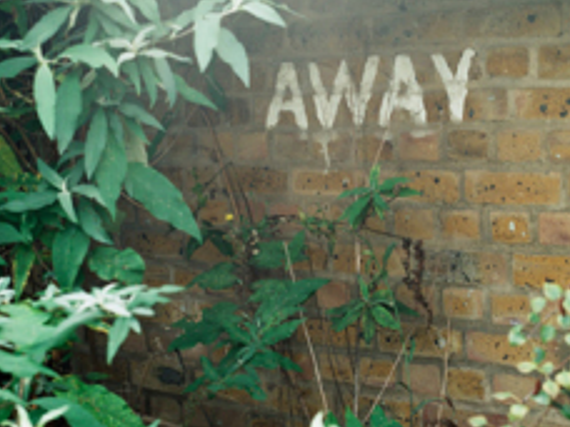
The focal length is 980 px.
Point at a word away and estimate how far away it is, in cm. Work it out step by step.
Location: (361, 98)
Edges: (271, 101), (466, 83)
Size in the image = sqrt((466 - 271)^2 + (101 - 83)^2) = 196 px
Real size: about 41.4 cm
Distance from the camera = focal length * real size / size in the image = 980 * 41.4 / 196 = 207.0 cm
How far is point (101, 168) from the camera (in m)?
1.633
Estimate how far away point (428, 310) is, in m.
2.057
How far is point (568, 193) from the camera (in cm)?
191.5
